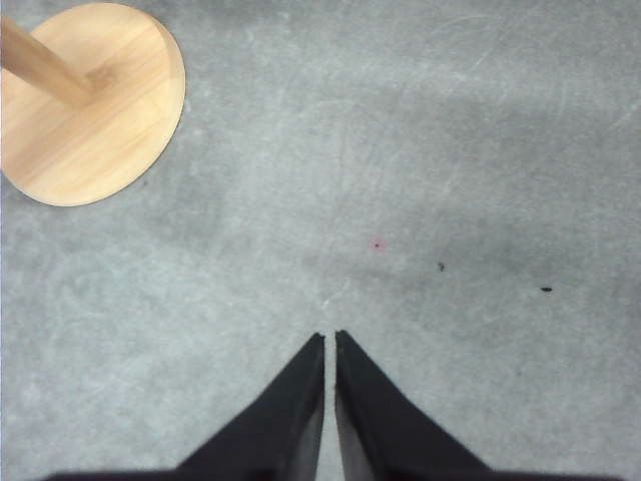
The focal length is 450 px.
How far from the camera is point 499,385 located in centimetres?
23.0

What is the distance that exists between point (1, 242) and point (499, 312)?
325mm

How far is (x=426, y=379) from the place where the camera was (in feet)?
0.779

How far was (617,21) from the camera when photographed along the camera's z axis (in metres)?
0.259

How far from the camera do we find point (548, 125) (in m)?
0.254

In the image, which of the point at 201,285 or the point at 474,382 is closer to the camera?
the point at 474,382

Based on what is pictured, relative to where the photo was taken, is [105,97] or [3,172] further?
[3,172]

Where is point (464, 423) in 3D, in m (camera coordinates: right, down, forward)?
(0.068, 0.093, 0.229)

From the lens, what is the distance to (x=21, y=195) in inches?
12.48

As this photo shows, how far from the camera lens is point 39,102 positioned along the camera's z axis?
314 millimetres

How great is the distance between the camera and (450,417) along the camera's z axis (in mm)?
231

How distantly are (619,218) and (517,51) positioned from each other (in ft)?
0.366

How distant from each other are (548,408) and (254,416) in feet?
0.632

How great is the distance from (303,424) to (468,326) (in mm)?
177

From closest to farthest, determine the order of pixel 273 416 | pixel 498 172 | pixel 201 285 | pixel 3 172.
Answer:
pixel 273 416 < pixel 498 172 < pixel 201 285 < pixel 3 172

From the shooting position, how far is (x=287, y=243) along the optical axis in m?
0.269

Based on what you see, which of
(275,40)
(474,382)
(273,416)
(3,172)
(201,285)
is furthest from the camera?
(3,172)

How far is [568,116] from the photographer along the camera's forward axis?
0.253 m

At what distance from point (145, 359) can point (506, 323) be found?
20.6 centimetres

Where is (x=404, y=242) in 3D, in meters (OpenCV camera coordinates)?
(0.042, 0.002, 0.256)

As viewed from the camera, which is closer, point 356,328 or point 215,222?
point 356,328

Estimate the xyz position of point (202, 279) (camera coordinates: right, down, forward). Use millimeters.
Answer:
(-77, 24, 275)

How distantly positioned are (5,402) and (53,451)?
48mm
